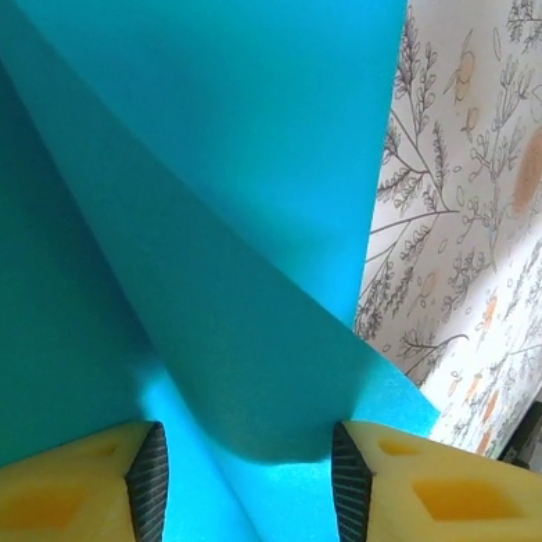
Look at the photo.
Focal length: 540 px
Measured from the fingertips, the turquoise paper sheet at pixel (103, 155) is 0.056 m away.
